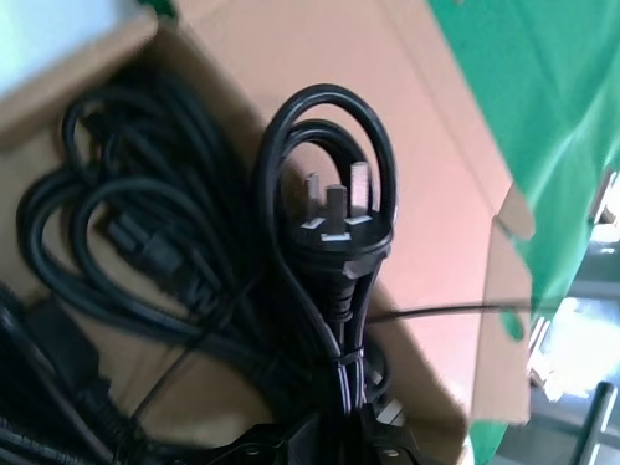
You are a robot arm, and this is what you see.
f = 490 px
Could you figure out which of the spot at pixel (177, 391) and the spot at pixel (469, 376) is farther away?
the spot at pixel (469, 376)
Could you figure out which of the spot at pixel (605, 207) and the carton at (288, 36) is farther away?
the spot at pixel (605, 207)
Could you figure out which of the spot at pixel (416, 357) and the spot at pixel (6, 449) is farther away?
the spot at pixel (416, 357)
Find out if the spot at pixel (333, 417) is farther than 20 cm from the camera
nope
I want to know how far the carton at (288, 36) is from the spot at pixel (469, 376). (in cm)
20.1 cm
